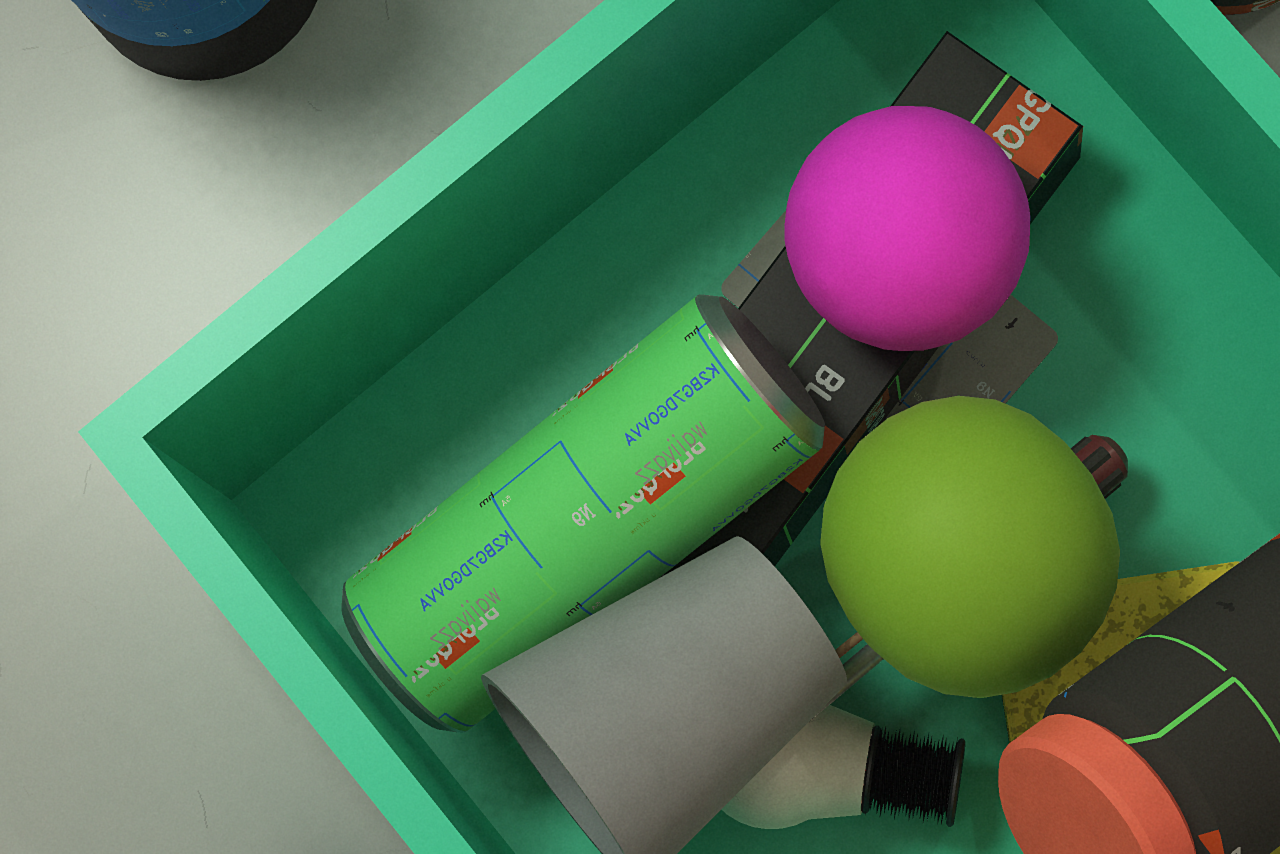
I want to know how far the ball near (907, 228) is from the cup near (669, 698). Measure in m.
Approximately 0.139m.
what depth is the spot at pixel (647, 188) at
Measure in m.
Approximately 1.100m.
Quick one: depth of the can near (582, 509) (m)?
Approximately 0.989m.
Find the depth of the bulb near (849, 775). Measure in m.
Approximately 1.032m.
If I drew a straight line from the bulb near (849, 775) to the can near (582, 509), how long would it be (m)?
Approximately 0.113m.
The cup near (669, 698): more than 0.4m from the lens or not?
Yes.
